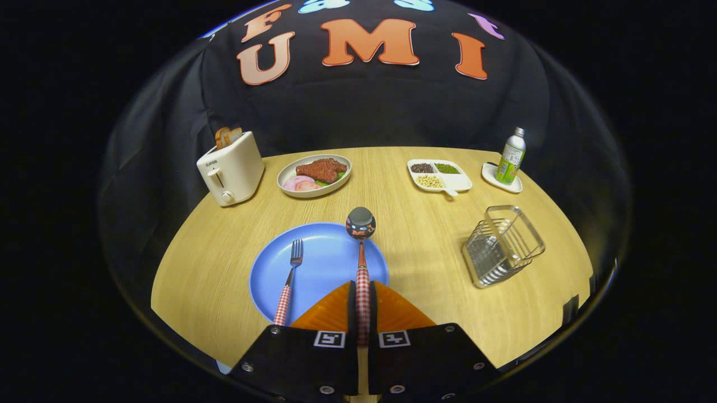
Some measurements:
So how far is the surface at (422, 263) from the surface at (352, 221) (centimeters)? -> Looks like 15cm.
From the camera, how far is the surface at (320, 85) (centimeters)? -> Somewhere near 52cm.
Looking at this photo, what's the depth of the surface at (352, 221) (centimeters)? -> Roughly 20cm.
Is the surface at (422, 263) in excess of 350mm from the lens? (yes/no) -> no
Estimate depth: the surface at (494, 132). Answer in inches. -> Looks like 24in.
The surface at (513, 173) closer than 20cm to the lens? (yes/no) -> no
